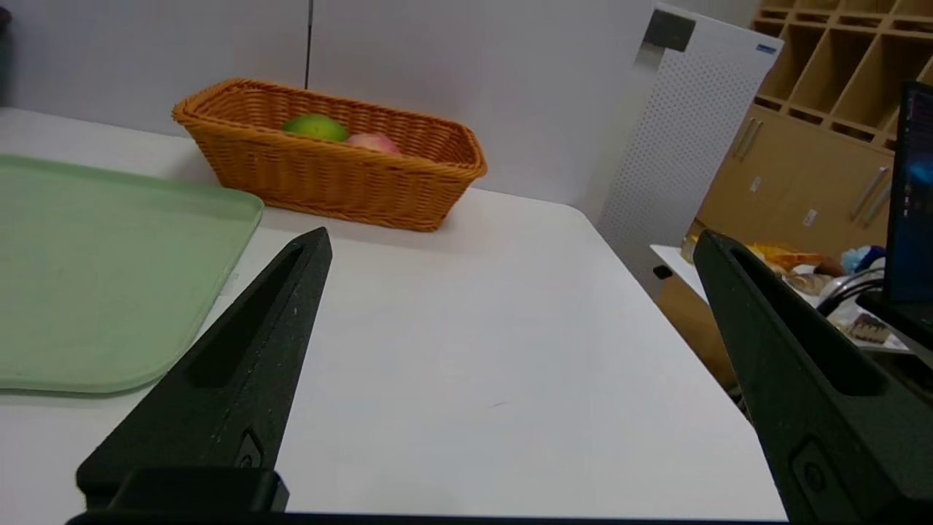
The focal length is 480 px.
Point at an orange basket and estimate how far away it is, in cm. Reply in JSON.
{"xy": [335, 179], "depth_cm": 46.4}
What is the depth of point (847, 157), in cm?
183.0
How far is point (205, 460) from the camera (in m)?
0.066
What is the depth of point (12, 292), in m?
0.293
